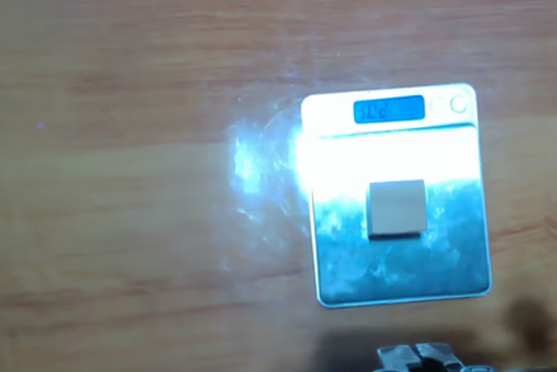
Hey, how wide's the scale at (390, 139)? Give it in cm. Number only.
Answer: 10
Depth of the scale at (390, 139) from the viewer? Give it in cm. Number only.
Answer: 35
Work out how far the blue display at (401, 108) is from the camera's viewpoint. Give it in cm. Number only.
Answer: 35
